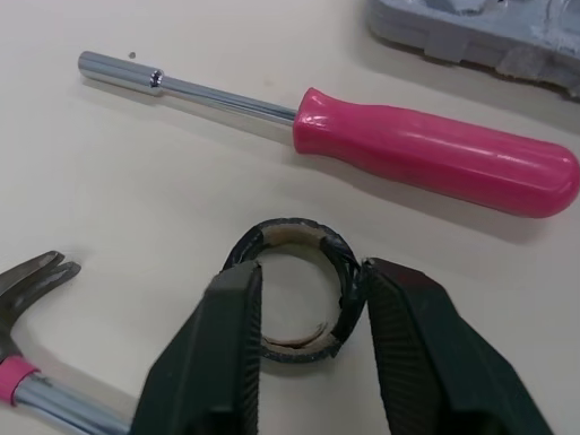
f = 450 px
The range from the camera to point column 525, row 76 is 15.5 cm.
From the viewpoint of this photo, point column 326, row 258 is 13.9 cm away.
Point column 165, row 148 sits 16.3 cm from the camera.
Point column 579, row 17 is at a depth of 16.5 cm.
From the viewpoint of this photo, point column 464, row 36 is 15.3 cm away.
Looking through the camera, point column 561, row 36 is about 15.9 cm away.
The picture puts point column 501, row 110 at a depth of 15.7 cm.
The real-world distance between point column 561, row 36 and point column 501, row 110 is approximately 3.4 cm.
